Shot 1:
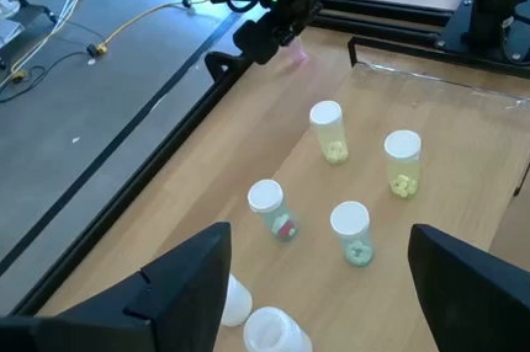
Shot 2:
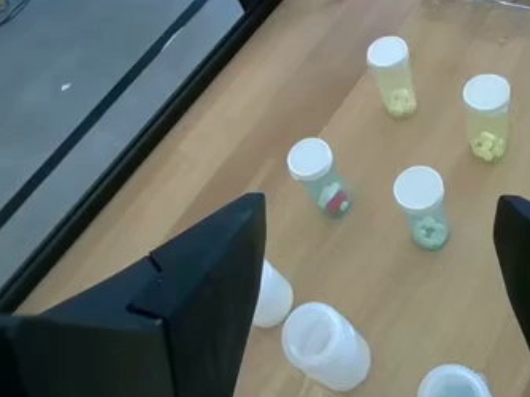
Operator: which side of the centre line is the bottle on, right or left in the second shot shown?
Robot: Right
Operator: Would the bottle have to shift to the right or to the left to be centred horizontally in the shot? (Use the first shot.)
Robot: Left
